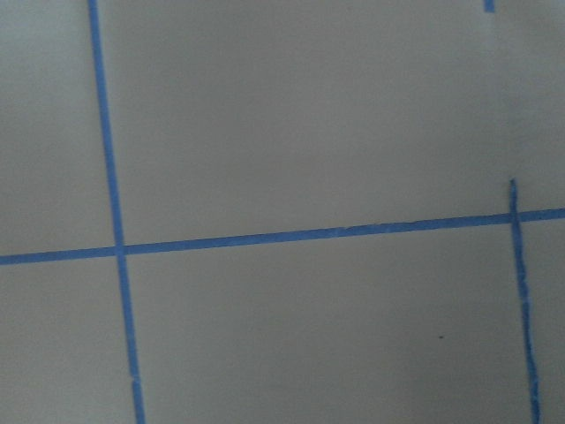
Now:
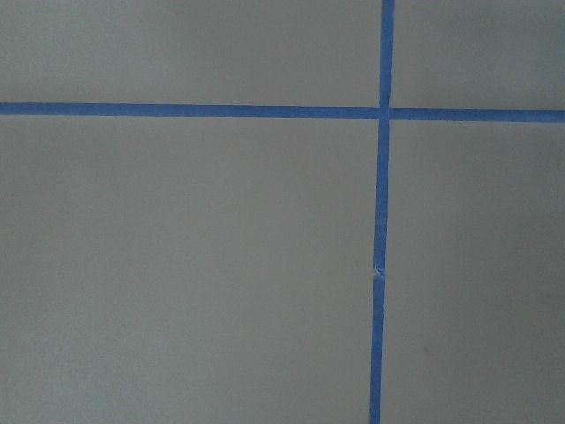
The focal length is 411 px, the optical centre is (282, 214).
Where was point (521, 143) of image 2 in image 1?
[234, 262]
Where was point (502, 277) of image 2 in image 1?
[235, 375]
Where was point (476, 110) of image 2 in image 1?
[194, 240]
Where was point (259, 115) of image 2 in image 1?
[27, 259]
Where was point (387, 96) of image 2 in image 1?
[124, 236]
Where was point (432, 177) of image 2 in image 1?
[166, 297]
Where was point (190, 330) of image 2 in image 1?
out of view
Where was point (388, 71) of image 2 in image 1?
[122, 216]
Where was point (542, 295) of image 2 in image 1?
[271, 387]
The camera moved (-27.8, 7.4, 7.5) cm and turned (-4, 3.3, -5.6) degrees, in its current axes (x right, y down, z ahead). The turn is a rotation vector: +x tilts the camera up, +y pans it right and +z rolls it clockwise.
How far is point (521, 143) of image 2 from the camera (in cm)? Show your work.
Match in image 1: (234, 262)
Lens distortion: small
With the camera's turn undone = (234, 262) rotated by (4, -3.3, 5.6) degrees = (207, 227)
Disparity in x = 207 − 521 = -314 px
Pixels from centre = 207 − 282 = -75 px
Depth = (focal length × move right − pixels from centre × move ahead) / disparity = (411 × (-27.8) − (-75) × 7.5) / (-314) = (-11425.8 − (-562.5)) / (-314) = -10863.3 / (-314) = 34.6 cm
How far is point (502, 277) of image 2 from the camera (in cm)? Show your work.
Match in image 1: (235, 375)
Lens distortion: small
With the camera's turn undone = (235, 375) rotated by (4, -3.3, 5.6) degrees = (198, 338)
Disparity in x = 198 − 502 = -304 px
Pixels from centre = 198 − 282 = -84 px
Depth = (focal length × move right − pixels from centre × move ahead) / disparity = (411 × (-27.8) − (-84) × 7.5) / (-304) = (-11425.8 − (-630)) / (-304) = -10795.8 / (-304) = 35.5 cm
